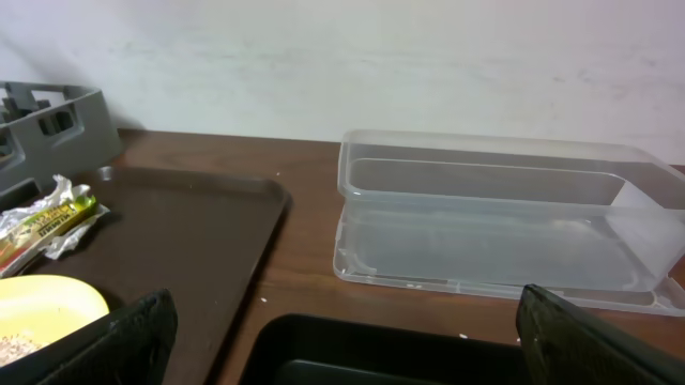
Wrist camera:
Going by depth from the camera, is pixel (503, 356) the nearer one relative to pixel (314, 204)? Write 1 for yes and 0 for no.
1

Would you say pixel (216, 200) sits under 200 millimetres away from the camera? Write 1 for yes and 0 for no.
0

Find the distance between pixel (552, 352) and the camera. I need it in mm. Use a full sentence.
From the viewpoint of this photo, pixel (552, 352) is 81 millimetres away.

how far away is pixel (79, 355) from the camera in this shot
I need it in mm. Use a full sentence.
The depth of pixel (79, 355) is 62 millimetres.

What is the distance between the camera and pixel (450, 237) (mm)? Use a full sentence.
Along the camera's viewing axis, pixel (450, 237) is 309 millimetres out.

